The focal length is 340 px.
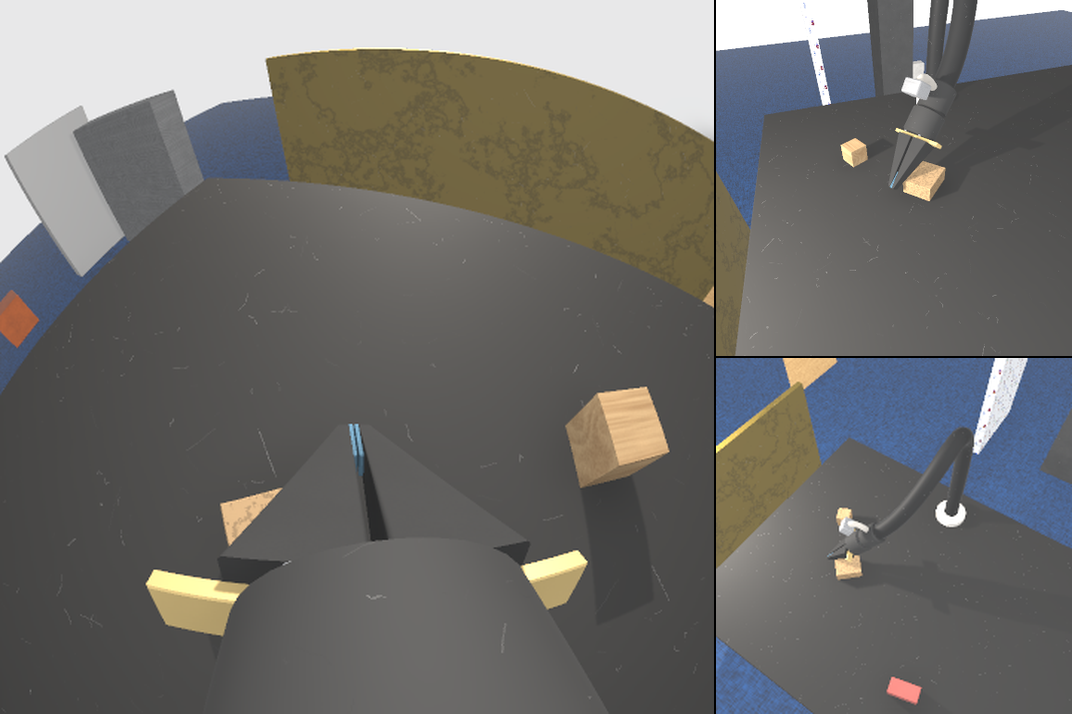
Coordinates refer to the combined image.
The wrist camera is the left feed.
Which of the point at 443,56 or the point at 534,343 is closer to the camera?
the point at 534,343

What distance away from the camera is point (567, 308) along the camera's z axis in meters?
0.220

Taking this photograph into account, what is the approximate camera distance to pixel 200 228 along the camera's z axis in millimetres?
312

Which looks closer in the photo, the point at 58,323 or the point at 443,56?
the point at 58,323

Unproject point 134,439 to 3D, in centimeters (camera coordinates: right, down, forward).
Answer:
(-14.0, 5.2, 18.0)

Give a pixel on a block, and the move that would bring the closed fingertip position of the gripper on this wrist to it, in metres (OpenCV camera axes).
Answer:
(615, 436), offset (0.123, 0.001, -0.033)

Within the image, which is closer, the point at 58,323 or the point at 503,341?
the point at 503,341

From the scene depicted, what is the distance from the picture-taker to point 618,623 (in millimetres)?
101

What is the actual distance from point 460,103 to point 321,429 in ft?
1.467

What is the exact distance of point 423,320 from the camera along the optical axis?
22.0 cm

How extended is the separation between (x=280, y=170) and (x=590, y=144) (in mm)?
2267

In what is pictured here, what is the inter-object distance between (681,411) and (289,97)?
2.071 ft

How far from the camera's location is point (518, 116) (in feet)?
1.107

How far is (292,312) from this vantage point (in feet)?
0.759

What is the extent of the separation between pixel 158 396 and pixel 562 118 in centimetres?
52.8

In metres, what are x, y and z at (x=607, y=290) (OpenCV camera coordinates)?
(0.210, -0.055, 0.230)

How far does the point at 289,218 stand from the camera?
0.303 meters

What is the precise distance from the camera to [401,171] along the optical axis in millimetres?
486
